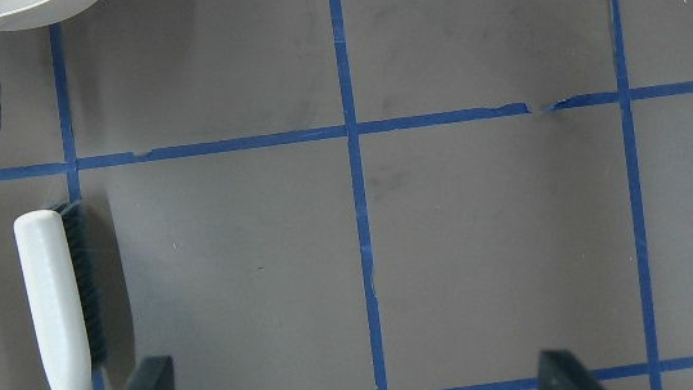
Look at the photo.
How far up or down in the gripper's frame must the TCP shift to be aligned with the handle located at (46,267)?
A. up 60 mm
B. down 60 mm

B.

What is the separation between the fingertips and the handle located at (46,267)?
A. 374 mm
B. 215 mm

A.

